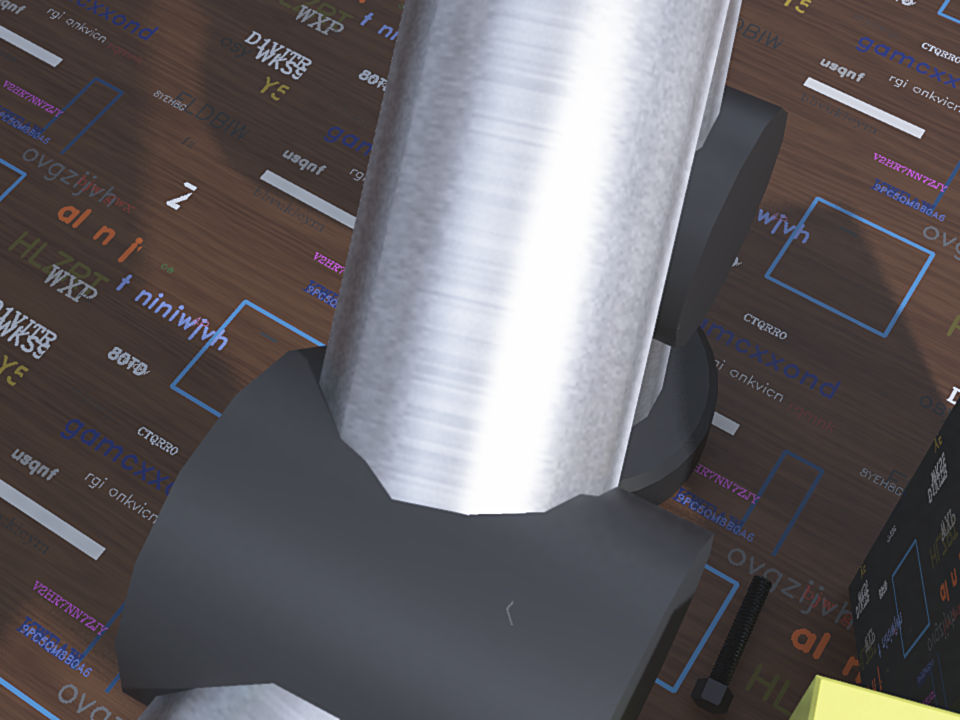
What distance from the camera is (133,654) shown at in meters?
0.266

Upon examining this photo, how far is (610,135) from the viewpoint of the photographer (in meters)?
0.258

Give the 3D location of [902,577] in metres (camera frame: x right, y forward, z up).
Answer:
(0.142, 0.485, -0.073)

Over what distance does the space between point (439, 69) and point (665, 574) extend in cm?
9.9

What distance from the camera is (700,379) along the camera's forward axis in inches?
22.27

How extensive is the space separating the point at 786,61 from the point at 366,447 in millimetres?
491

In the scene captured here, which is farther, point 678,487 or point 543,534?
point 678,487

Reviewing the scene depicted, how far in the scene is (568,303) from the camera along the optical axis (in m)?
0.258

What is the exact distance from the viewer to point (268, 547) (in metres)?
0.255

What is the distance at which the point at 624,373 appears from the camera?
0.269 m

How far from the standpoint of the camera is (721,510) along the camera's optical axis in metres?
0.576

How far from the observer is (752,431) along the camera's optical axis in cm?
59.3

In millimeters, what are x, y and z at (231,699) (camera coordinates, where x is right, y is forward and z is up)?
(-44, 257, -61)

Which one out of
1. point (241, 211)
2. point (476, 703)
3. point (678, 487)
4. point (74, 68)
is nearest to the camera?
point (476, 703)

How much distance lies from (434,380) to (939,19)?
53.5cm

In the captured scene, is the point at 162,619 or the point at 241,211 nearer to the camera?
the point at 162,619

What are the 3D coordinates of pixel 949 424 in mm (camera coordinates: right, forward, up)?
(142, 435, -19)

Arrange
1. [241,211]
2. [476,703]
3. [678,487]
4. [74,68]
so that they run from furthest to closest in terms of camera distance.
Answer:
[74,68] → [241,211] → [678,487] → [476,703]

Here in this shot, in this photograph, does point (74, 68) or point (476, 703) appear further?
point (74, 68)

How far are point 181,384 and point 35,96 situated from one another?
179 mm

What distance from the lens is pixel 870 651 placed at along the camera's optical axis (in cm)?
52.6

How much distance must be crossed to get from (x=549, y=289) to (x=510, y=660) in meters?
0.065

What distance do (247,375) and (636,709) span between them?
34.5 centimetres
